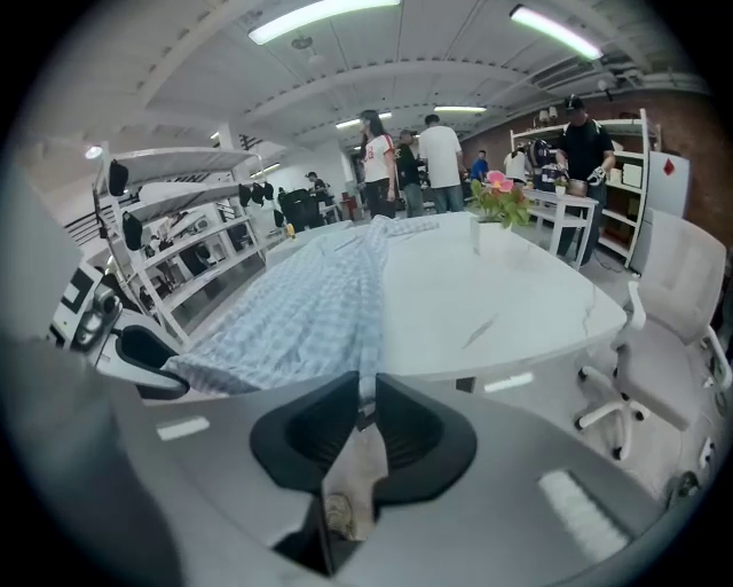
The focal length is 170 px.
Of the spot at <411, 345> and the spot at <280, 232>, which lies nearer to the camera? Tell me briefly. The spot at <411, 345> is nearer the lens.
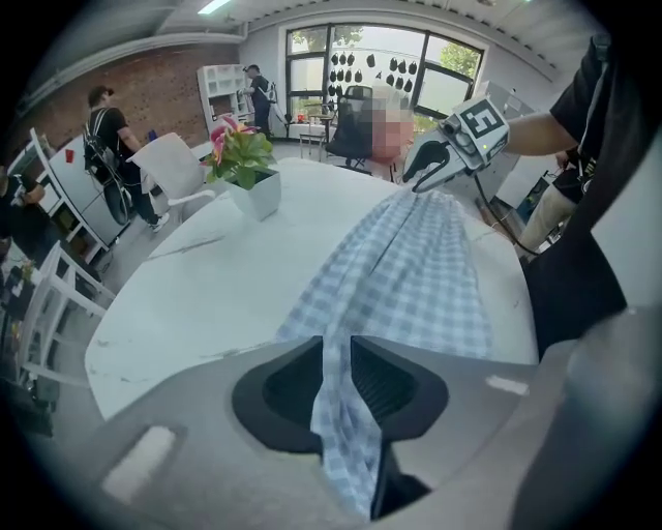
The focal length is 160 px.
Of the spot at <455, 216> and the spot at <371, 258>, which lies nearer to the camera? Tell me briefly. The spot at <371, 258> is nearer the lens.
